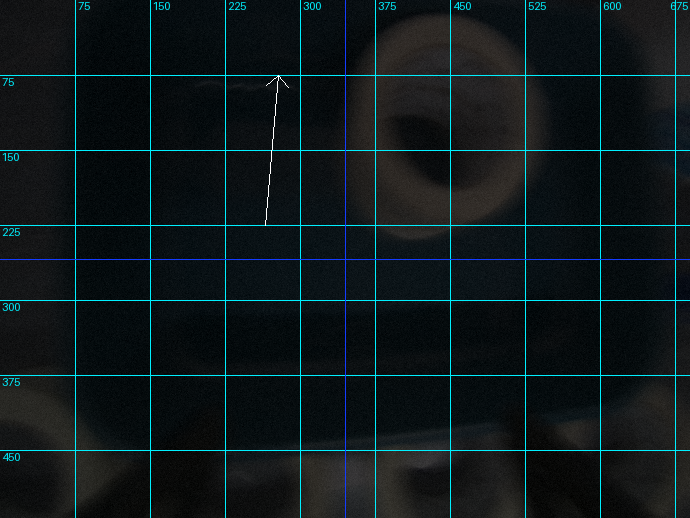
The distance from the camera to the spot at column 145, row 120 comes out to 202 mm.
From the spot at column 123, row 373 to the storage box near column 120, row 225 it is 82 mm.
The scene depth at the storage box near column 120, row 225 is 183 mm.
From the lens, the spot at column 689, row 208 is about 257 mm away.
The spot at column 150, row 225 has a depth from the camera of 208 mm.
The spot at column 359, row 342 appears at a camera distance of 229 mm.
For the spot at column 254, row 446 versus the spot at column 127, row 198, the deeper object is the spot at column 127, row 198.
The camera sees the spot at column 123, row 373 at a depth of 176 mm.
